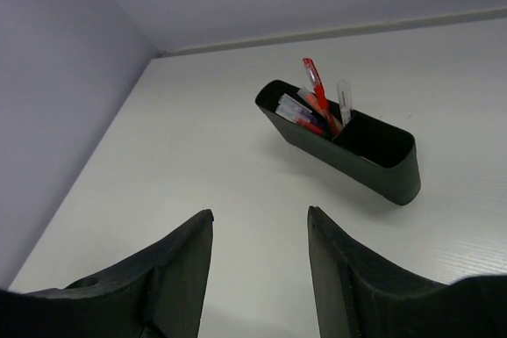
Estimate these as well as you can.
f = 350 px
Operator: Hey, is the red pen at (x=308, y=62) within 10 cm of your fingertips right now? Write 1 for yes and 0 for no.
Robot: 0
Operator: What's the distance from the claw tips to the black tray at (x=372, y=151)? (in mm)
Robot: 323 mm
